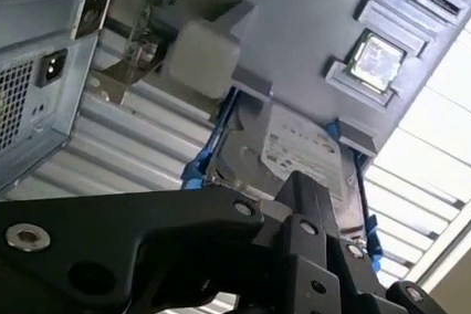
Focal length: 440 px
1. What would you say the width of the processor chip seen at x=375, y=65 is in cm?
roughly 4 centimetres
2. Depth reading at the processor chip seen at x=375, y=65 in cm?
roughly 32 centimetres
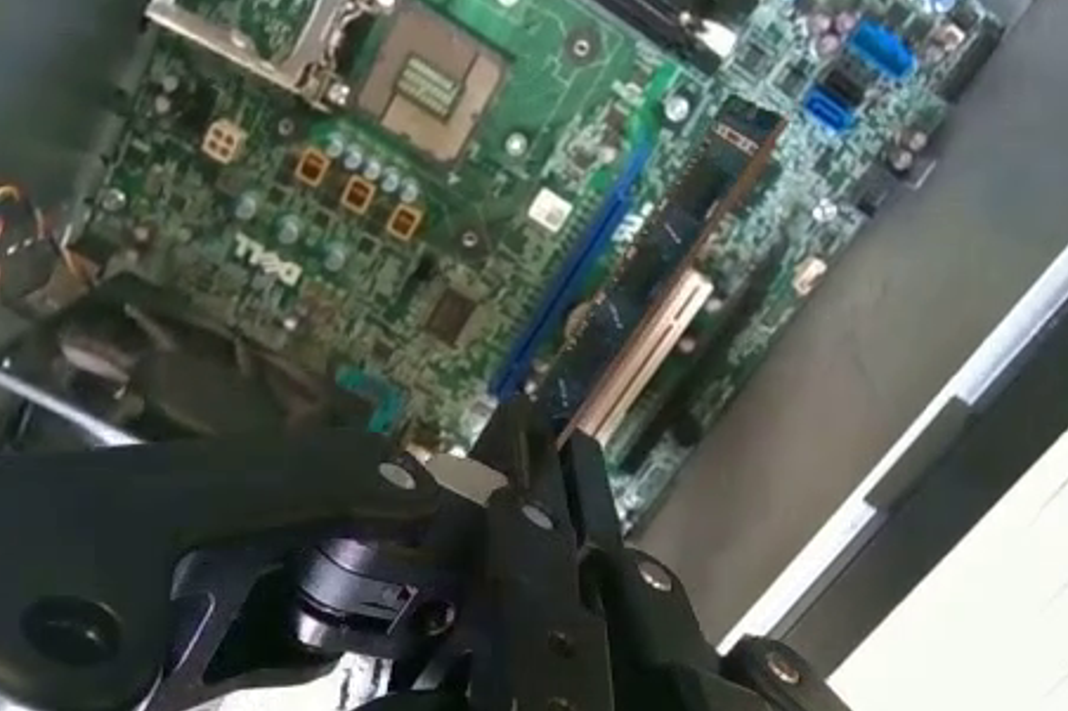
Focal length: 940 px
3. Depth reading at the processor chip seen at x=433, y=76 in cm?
roughly 32 centimetres
